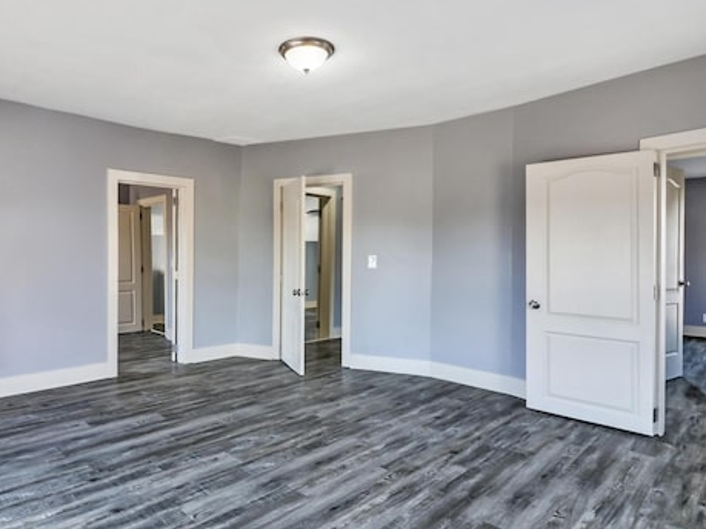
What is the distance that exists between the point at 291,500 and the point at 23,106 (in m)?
3.96

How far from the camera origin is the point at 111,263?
15.4 feet

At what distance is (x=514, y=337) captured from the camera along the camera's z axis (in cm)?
459

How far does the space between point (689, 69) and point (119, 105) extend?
431 centimetres

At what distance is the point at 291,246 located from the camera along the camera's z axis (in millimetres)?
5481

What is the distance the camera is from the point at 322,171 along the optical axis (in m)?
5.56

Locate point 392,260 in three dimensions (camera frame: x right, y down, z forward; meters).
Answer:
(0.40, -0.04, 5.28)

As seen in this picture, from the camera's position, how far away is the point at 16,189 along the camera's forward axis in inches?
158

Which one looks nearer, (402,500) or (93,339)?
(402,500)

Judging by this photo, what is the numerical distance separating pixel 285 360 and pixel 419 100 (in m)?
3.11

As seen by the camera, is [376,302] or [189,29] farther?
[376,302]

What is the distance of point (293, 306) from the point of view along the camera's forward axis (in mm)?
5397

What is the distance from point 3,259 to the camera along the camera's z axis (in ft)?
13.0

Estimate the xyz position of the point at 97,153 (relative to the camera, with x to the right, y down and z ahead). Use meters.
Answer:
(-2.50, -1.09, 4.57)

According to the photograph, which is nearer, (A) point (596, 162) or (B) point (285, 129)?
(A) point (596, 162)

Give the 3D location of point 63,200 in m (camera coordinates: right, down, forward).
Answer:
(-2.71, -0.60, 4.33)

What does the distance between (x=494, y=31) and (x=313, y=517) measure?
9.28 ft

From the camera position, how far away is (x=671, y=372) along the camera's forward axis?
5.52 meters

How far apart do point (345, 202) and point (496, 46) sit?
102 inches

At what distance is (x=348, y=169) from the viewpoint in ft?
17.9

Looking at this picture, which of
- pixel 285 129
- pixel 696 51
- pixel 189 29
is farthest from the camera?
pixel 285 129

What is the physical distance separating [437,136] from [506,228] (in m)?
1.18

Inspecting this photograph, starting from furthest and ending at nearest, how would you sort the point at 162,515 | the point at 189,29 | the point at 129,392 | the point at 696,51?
the point at 129,392 > the point at 696,51 > the point at 189,29 > the point at 162,515
